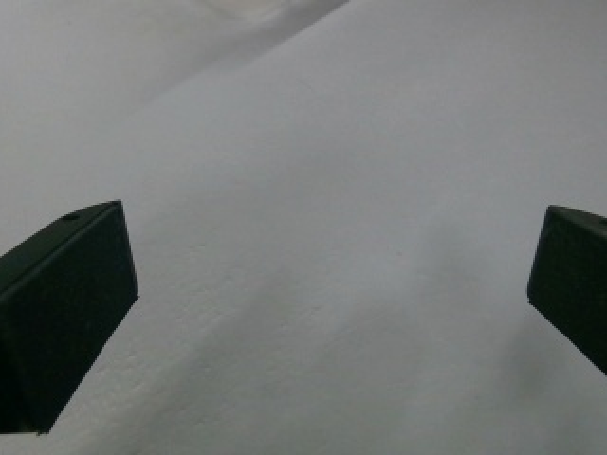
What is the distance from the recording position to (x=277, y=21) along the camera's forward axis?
20.9 centimetres

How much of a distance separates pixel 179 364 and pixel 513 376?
9.8cm

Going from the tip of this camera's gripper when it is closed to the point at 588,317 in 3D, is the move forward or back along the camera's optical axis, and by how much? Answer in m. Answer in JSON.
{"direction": "back", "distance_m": 0.034}

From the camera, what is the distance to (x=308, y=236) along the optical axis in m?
0.14

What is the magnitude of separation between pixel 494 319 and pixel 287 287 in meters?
0.07

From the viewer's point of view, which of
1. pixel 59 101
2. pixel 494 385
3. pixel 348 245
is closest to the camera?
pixel 494 385

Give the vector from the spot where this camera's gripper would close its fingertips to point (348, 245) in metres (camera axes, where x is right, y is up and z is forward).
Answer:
(0.005, -0.004, 0.030)

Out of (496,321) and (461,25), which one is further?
(461,25)

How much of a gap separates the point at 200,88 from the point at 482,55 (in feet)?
0.42

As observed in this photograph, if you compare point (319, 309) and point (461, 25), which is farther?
point (461, 25)

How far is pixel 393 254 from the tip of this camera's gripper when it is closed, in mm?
35

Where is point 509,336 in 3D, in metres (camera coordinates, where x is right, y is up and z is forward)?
(0.062, -0.033, 0.123)

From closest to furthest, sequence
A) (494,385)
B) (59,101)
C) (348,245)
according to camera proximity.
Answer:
(494,385), (348,245), (59,101)

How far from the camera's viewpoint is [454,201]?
0.15 meters

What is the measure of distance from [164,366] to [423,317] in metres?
0.08

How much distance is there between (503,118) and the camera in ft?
0.55

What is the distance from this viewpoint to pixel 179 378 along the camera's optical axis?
12.3cm

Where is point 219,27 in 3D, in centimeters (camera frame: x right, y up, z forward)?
(-4.3, 10.2, 21.0)

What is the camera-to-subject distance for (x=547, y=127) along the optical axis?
162 mm

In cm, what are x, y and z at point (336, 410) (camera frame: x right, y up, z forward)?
(0.9, -5.2, 11.6)

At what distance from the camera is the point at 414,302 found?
13.0cm

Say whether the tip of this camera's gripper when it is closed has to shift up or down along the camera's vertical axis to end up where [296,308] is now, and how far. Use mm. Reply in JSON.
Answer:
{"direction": "down", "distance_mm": 24}

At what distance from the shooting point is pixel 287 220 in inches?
5.83

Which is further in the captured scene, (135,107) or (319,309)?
(135,107)

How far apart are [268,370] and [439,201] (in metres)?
0.08

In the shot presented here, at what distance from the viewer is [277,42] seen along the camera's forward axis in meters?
0.20

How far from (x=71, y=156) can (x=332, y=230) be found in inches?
4.52
